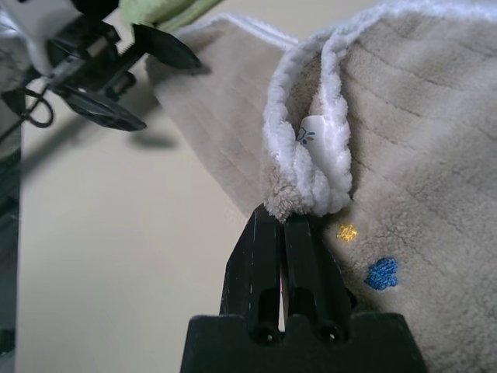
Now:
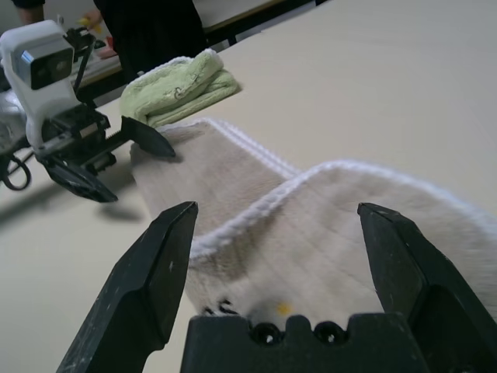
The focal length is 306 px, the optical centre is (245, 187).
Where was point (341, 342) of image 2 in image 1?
on the gripper
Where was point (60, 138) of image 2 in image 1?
[69, 61]
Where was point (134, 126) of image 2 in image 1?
[149, 34]
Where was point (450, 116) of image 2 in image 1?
out of view
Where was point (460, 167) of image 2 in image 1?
out of view
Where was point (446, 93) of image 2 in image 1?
out of view
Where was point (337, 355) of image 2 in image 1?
on the gripper
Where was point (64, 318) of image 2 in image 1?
[125, 248]
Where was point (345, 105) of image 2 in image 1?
out of view
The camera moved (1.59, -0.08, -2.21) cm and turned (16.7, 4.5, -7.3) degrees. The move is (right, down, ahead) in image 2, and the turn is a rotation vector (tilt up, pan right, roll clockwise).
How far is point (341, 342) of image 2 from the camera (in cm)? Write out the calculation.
In image 1: it moves with the camera, so can't triangulate
Depth ≈ 5.9 cm
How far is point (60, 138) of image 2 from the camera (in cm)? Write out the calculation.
In image 1: (69, 61)
Lens distortion: small
Without the rotation = (69, 61) rotated by (-16.7, -4.5, 7.3) degrees = (63, 132)
Shift in y = 132 − 138 = -6 px, too small to triangulate
Depth ≈ 27.7 cm
